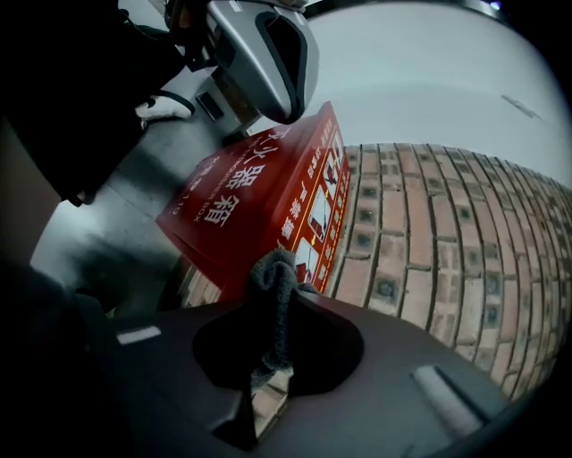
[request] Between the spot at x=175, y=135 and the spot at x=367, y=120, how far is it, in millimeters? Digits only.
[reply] 738
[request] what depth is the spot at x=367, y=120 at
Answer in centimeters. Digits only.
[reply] 33.5
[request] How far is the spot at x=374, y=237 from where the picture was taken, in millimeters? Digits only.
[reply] 244
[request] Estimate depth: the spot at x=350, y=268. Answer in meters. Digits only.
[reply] 0.236
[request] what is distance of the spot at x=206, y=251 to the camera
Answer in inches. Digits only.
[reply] 5.5
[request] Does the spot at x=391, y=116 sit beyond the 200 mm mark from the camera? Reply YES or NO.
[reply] YES
